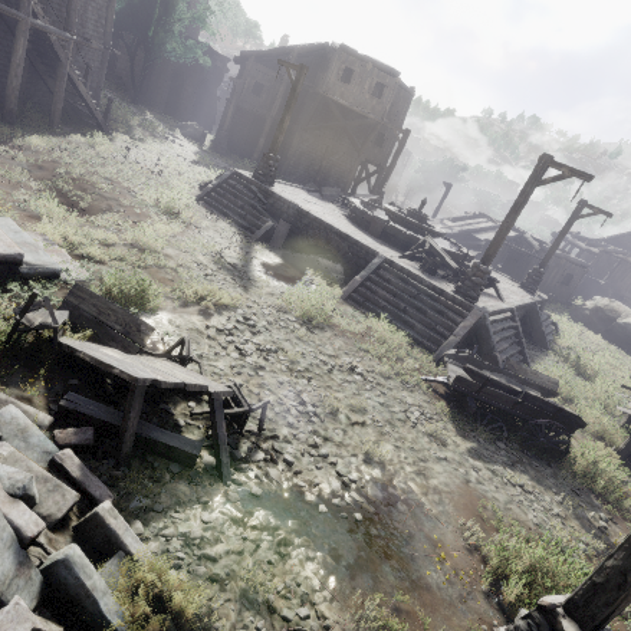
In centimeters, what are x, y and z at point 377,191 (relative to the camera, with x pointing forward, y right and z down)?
(2759, 363, -736)

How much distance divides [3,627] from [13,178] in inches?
566

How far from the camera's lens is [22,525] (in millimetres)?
3649

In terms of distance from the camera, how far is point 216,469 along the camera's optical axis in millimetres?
6106

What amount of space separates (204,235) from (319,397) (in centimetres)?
851

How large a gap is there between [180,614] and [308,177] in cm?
3338

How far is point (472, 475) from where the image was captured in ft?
28.7

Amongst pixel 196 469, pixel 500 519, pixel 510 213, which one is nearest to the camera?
pixel 196 469

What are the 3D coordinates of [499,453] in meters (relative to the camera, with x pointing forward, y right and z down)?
(9.95, 3.92, 2.95)

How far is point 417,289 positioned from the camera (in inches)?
593

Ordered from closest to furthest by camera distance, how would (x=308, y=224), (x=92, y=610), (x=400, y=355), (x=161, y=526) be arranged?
1. (x=92, y=610)
2. (x=161, y=526)
3. (x=400, y=355)
4. (x=308, y=224)

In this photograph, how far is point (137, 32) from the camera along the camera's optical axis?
109ft

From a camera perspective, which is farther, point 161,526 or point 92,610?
point 161,526

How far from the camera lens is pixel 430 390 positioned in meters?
11.2

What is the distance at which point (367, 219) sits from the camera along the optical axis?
19376 mm

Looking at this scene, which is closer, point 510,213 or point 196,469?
point 196,469

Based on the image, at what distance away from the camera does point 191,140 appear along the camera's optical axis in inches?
1286

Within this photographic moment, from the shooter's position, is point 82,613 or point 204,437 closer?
point 82,613

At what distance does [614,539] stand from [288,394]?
6.73 metres

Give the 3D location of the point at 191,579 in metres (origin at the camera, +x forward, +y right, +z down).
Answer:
(4.66, -1.28, 2.72)

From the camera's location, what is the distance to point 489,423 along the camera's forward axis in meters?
11.2

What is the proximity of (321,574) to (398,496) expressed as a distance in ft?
7.44

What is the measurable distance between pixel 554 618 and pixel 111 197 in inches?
605
